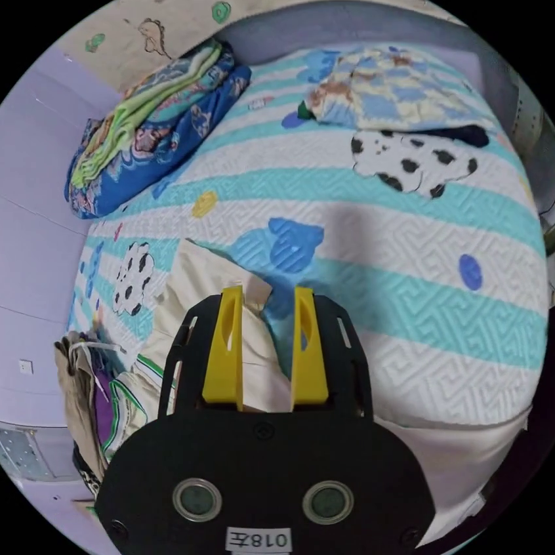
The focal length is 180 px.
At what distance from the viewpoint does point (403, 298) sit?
197mm

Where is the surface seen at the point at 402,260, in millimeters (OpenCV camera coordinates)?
(162, -24, 208)

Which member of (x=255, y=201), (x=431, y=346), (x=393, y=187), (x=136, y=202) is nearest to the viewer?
(x=431, y=346)

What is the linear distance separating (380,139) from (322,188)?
0.166 m

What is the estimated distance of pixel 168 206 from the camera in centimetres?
43.1

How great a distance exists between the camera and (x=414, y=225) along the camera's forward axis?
0.692 feet

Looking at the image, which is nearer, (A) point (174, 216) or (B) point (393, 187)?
(B) point (393, 187)

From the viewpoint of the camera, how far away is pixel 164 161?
1.333ft

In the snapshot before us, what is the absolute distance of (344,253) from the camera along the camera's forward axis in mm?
239

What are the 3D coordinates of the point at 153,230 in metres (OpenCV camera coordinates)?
(-0.340, -0.135, 0.434)

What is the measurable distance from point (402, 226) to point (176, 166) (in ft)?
2.032

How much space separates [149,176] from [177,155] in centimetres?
13.9

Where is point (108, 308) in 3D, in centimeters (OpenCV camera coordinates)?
(-58.4, 9.6, 46.6)

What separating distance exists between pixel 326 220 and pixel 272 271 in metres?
0.109

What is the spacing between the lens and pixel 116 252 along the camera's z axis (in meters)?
0.525

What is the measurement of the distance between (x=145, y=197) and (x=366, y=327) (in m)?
0.744

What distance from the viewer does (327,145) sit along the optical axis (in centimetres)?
29.3

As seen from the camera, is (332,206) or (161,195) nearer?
(332,206)

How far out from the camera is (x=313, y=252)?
0.255 metres

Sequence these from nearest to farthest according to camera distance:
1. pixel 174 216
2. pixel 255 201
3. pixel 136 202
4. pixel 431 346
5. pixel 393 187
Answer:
pixel 431 346
pixel 393 187
pixel 255 201
pixel 174 216
pixel 136 202

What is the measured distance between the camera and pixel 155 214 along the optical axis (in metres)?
0.452

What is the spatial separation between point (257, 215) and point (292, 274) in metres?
0.127

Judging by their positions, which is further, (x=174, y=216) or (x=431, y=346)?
(x=174, y=216)
